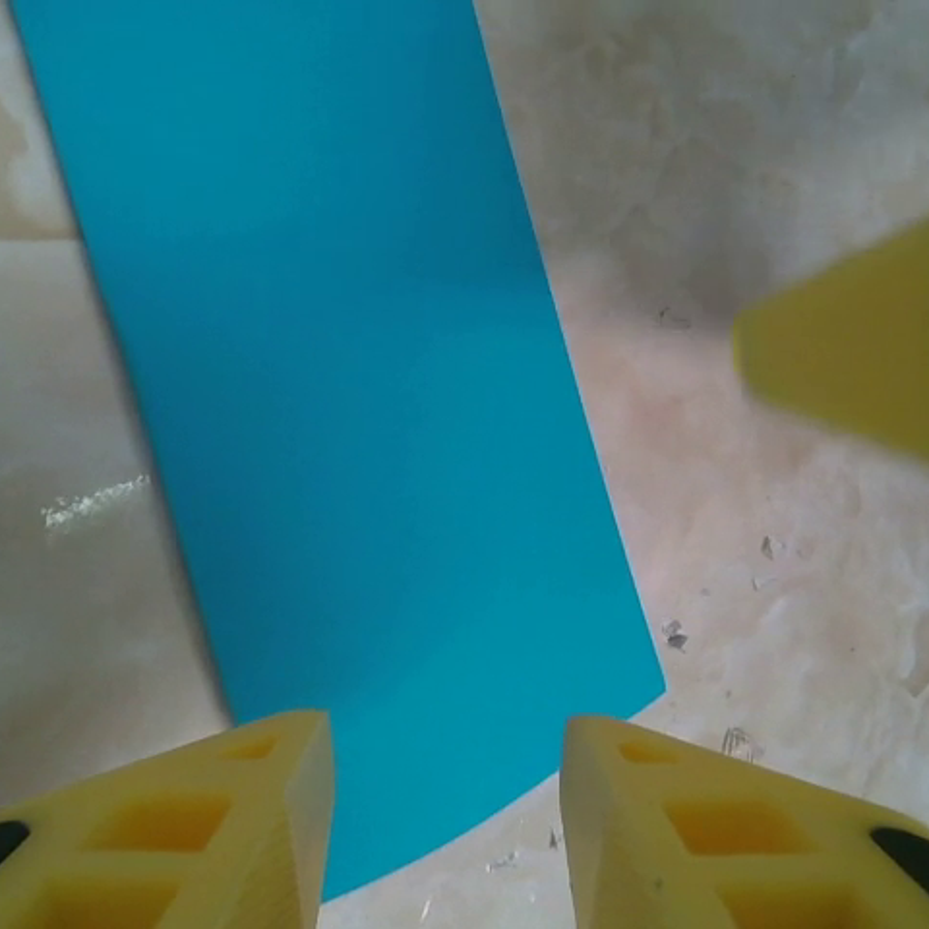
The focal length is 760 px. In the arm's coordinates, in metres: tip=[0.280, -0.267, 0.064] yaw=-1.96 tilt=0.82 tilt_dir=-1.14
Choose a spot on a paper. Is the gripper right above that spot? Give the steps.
Paper: at (339, 424)
Spot straight below the gripper: (279, 688)
Error right in the image ≈ 0.009 m
Error up in the image ≈ 0.048 m
Image right, in the arm's axes = (cos(yaw), sin(yaw)) = (cos(-1.96), sin(-1.96)) = (-0.379, -0.925)
Image up, in the arm's axes = (-sin(yaw), cos(yaw)) = (0.925, -0.379)
Move = error right × image right + error up × image up = 0.009 × (-0.379, -0.925) + 0.048 × (0.925, -0.379) = (0.041, -0.027) m
Goal = tip + move = (0.280, -0.267) + (0.041, -0.027) = (0.321, -0.294) m
Length of the move = √(0.041² + (-0.027)²) = 0.049 m
Lined up (within 0.02 m)? 0.049 ≥ 0.02, so no
